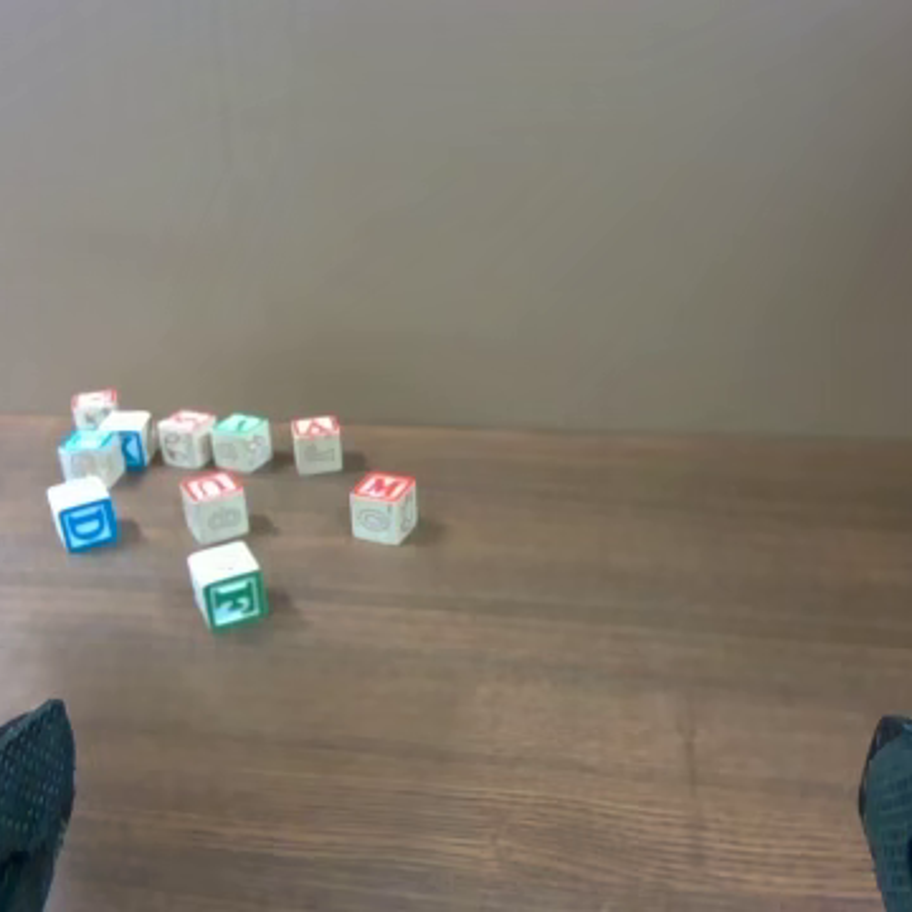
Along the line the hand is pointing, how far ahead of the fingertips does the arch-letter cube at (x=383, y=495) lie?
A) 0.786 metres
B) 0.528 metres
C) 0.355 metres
C)
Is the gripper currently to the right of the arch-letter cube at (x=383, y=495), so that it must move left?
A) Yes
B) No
A)
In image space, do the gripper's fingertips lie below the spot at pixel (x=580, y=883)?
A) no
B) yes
A)
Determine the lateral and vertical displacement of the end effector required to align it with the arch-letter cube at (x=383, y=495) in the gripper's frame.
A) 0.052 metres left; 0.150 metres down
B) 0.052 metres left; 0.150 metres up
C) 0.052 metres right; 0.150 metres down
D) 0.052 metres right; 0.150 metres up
A)
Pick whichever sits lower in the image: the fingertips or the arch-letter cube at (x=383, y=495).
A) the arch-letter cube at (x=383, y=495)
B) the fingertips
B)
